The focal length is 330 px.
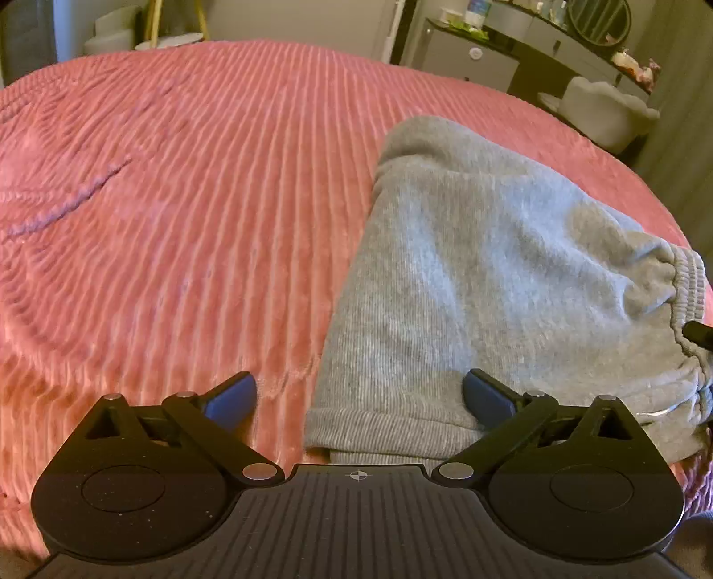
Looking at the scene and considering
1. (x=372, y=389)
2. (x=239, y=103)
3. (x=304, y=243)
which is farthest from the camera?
(x=239, y=103)

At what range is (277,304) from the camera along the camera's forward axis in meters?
0.180

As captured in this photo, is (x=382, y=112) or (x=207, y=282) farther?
(x=382, y=112)

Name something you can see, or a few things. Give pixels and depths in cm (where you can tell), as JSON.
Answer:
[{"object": "pink ribbed bedspread", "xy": [187, 214], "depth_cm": 20.6}, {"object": "elastic waistband", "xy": [682, 285]}, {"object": "pale chair", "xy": [601, 111], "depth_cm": 100.8}]

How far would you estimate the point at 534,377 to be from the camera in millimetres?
141

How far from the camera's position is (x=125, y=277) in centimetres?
16.8

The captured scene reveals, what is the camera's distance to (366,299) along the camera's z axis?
155mm

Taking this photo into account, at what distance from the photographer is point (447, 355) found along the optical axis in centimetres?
14.6

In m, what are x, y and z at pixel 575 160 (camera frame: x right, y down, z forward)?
(0.375, -0.223, 0.443)

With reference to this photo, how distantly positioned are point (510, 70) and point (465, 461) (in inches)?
67.47

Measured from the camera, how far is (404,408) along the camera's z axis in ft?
0.410

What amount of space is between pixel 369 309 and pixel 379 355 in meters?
0.023

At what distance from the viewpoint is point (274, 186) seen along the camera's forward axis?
23.7 centimetres

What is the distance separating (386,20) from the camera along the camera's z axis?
1.319 metres

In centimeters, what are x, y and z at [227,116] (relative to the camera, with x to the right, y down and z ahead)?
(-13.4, -18.1, 29.2)

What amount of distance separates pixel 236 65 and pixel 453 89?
0.356 m

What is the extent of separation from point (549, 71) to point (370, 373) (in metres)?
1.771

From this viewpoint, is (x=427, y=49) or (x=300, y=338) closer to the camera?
(x=300, y=338)
